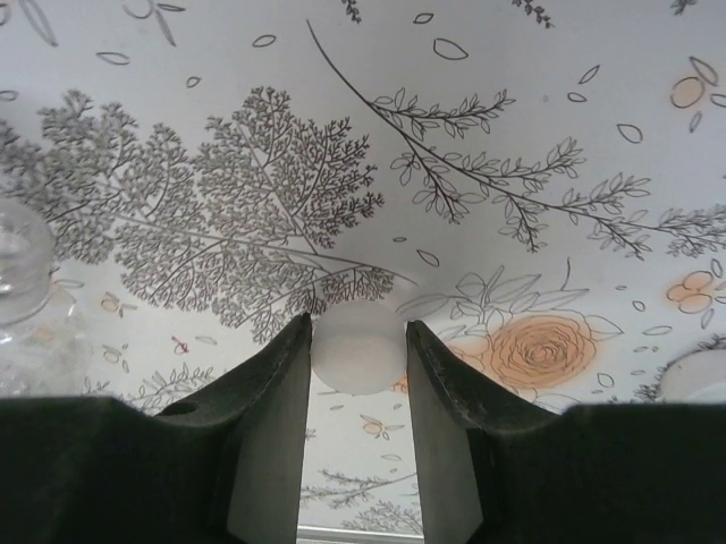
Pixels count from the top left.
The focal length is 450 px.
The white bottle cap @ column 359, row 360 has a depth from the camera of 140 mm.
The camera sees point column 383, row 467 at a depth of 211 mm.
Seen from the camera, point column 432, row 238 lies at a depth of 135 mm.
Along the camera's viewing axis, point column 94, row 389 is 187 mm out.
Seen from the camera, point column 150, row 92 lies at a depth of 113 mm.
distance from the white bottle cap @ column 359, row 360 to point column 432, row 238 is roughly 44 mm
